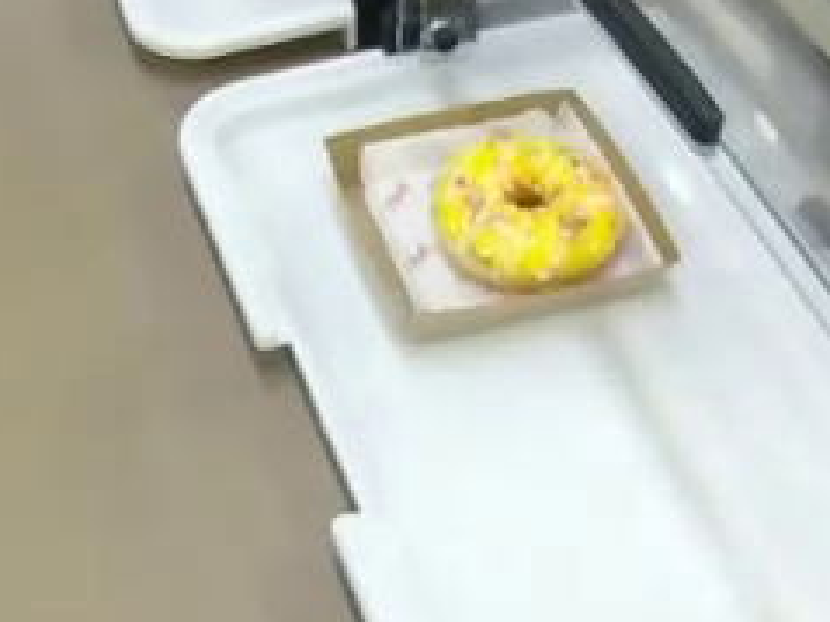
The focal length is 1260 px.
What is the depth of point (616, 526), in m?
0.534
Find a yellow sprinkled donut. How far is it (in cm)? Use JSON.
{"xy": [526, 210], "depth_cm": 61.9}
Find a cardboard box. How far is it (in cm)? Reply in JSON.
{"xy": [651, 251], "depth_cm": 60.1}
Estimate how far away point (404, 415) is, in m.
0.572
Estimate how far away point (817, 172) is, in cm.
39.9
